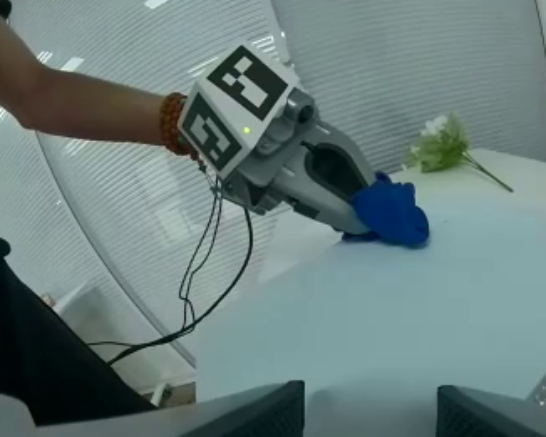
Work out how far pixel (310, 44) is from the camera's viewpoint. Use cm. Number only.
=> 79.9
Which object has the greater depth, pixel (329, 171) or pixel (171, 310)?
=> pixel (171, 310)
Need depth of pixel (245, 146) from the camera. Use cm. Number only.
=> 19.2
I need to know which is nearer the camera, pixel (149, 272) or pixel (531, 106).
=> pixel (531, 106)
